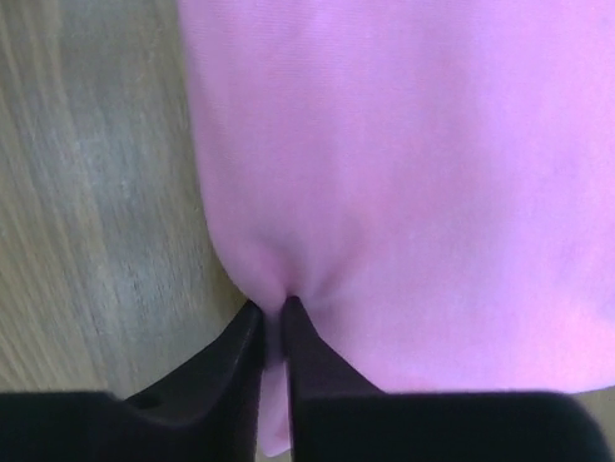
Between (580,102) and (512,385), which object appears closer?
(580,102)

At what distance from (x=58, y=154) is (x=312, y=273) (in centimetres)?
7.6

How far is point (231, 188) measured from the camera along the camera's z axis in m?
0.133

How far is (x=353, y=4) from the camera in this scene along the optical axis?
0.395 ft

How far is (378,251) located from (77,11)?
0.324 ft

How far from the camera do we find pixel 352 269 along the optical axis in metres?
0.143

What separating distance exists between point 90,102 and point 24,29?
0.022 m

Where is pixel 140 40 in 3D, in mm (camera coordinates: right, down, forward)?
(-41, -47, 121)

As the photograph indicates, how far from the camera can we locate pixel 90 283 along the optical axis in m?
0.142

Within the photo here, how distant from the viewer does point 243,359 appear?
0.102 m

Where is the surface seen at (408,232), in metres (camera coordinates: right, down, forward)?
(0.029, 0.000, 0.142)

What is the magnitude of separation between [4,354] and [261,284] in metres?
0.083

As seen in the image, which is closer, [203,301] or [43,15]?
[43,15]

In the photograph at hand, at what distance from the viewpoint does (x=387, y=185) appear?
137 mm

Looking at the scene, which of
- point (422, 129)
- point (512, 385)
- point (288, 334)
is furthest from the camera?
point (512, 385)

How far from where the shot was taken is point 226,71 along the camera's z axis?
0.123 m

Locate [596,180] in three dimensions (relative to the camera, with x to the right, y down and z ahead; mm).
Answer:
(81, -14, 141)

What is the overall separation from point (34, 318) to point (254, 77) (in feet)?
0.316

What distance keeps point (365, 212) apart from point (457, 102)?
0.037 m

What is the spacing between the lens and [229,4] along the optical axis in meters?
0.117

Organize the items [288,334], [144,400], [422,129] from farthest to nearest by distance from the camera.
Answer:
[422,129] → [288,334] → [144,400]

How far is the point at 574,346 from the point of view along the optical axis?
6.31 inches

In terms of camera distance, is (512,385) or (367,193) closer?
(367,193)
